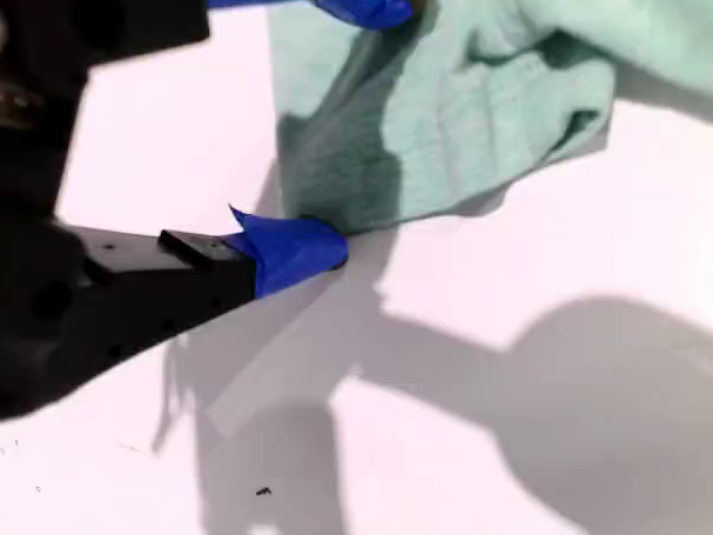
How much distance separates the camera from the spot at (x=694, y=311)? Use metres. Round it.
0.08
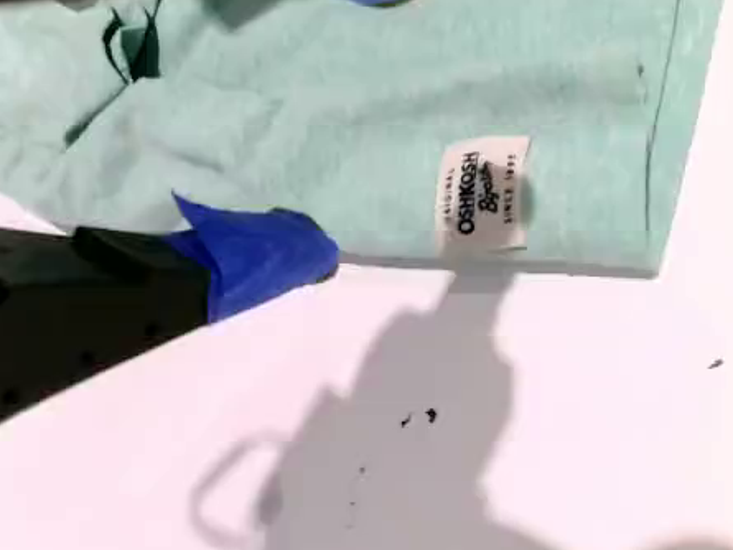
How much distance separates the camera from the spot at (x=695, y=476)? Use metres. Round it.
0.13
